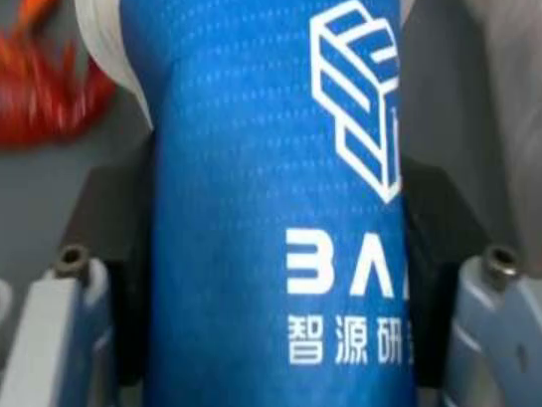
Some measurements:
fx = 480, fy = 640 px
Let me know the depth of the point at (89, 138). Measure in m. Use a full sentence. The range from the camera to the point at (89, 138) is 0.175 metres.
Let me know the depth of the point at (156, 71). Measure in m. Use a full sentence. The range from the camera to the point at (156, 71) is 0.102 metres.
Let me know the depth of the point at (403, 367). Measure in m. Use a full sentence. The range from the camera to the point at (403, 367) is 0.091 metres.
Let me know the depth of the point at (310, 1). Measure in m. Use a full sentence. The range from the camera to the point at (310, 1) is 0.094 metres.
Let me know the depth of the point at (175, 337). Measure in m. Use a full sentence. The range from the camera to the point at (175, 337) is 0.086 metres.
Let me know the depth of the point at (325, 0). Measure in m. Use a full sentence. The range from the camera to the point at (325, 0) is 0.095 metres.
